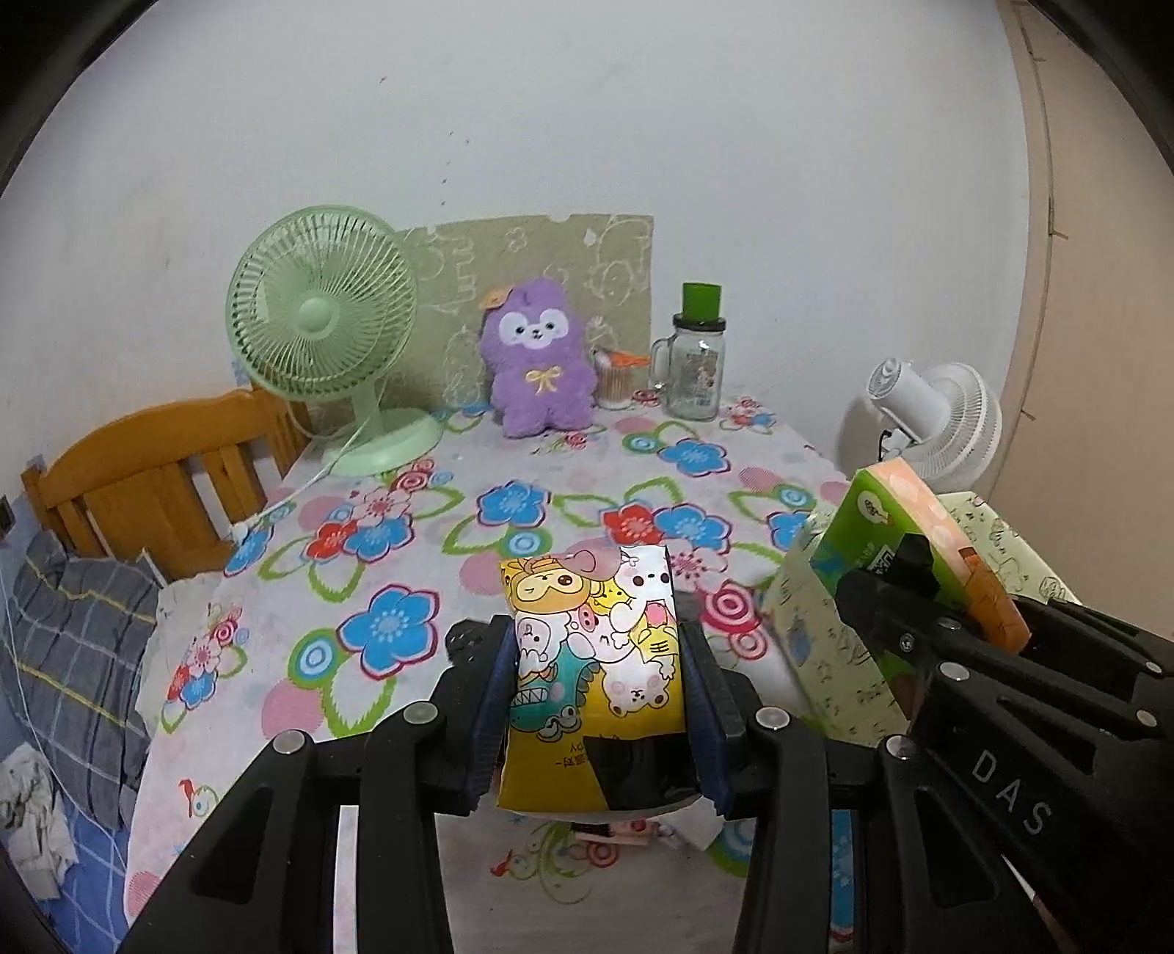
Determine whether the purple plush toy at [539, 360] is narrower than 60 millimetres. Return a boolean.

false

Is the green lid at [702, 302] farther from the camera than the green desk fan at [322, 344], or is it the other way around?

the green lid

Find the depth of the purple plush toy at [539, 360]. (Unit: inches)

21 inches

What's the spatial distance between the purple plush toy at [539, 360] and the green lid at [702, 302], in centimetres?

22 centimetres

